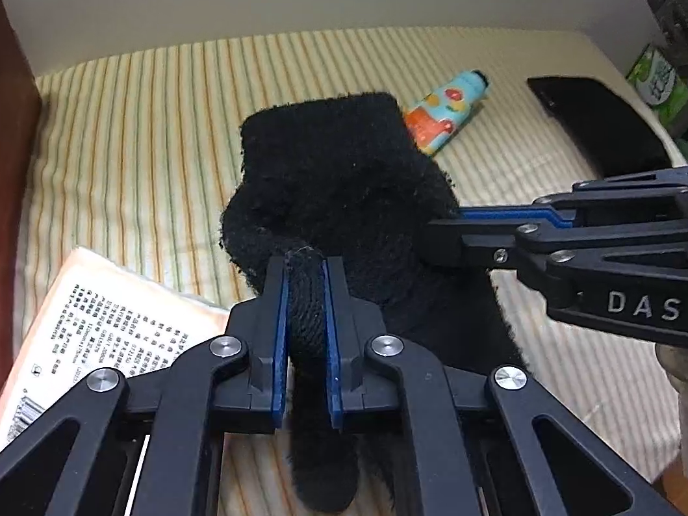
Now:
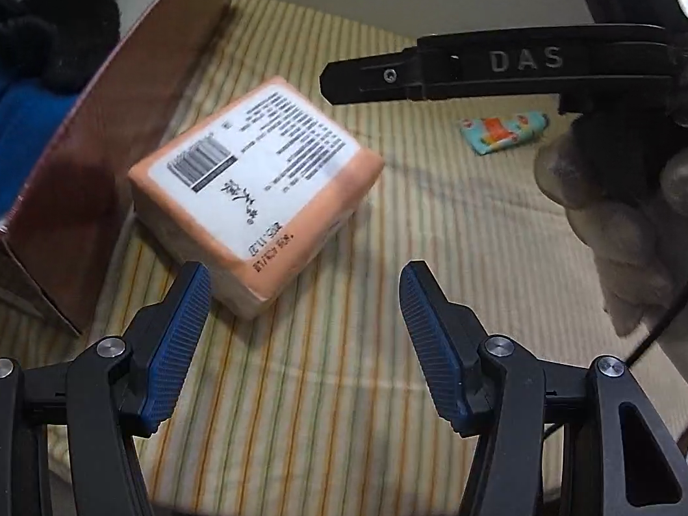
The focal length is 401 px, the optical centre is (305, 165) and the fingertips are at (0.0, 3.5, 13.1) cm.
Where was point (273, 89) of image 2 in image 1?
[73, 278]
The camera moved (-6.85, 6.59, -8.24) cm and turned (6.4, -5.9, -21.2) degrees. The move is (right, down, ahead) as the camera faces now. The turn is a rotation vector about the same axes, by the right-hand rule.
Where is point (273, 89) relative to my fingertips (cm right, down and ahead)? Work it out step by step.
Same point in image 1: (73, 278)
Lens distortion: too large to triangulate
Depth by eye: about 21.6 cm
Right of the camera = (x - centre x) * depth / focal length = (273 - 305) * 21.6 / 401 = -1.7 cm
Down from the camera = (y - centre y) * depth / focal length = (89 - 165) * 21.6 / 401 = -4.1 cm
Offset = (right, down, depth) - fingertips = (-1.7, -4.1, 21.6) - (0.0, 3.5, 13.1) = (-1.7, -7.6, 8.5) cm
Between the fingers? no
